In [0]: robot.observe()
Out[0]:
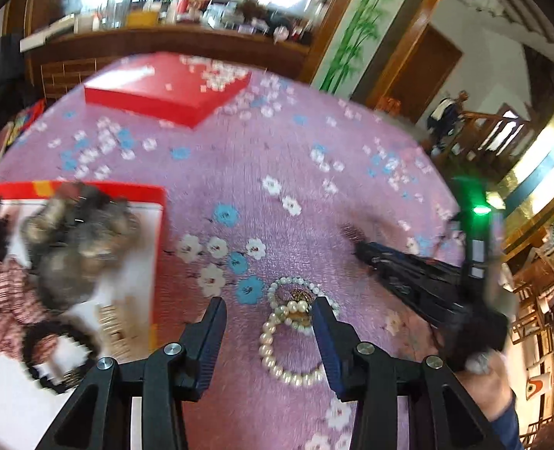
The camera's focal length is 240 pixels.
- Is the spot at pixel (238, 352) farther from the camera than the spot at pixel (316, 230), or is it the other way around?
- the spot at pixel (316, 230)
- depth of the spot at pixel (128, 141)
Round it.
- 10 in
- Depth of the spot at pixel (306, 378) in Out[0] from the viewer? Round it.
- 6 in
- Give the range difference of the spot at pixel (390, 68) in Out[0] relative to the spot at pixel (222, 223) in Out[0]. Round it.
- 15 in
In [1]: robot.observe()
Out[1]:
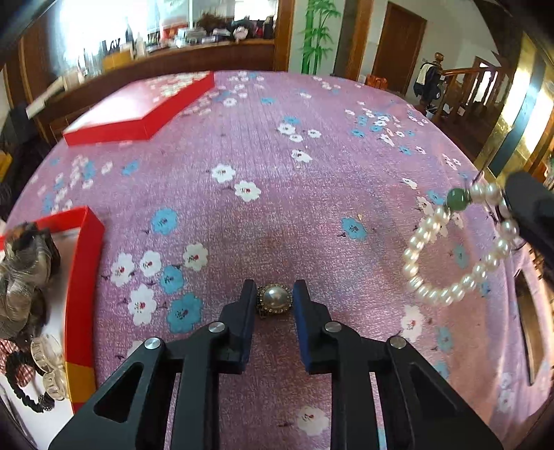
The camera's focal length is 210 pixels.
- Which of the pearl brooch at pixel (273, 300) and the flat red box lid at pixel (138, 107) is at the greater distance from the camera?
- the flat red box lid
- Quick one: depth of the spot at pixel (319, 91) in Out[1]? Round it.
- 15 in
